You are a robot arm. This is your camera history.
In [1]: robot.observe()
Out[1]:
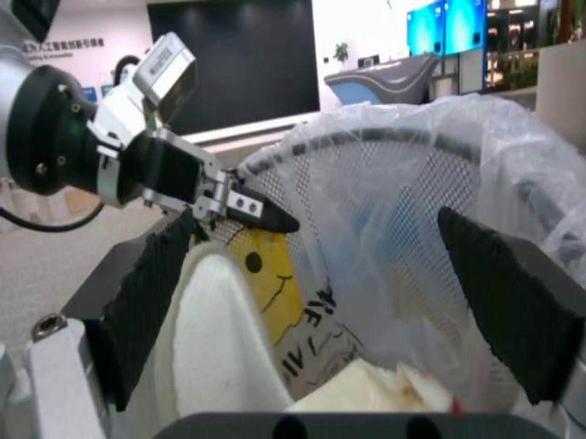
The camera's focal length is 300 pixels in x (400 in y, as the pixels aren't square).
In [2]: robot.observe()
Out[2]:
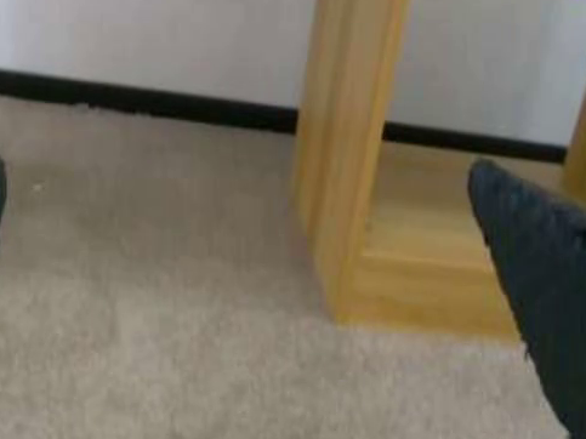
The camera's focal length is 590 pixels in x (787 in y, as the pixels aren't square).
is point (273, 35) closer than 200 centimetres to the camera Yes
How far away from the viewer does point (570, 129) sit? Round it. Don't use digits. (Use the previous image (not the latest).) One hundred thirty-five centimetres
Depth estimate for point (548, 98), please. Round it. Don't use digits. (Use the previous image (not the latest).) One hundred forty centimetres
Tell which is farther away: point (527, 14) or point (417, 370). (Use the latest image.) Point (527, 14)
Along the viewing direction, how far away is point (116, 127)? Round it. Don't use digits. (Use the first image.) Twenty centimetres
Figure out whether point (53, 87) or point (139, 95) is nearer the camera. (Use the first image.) Point (53, 87)
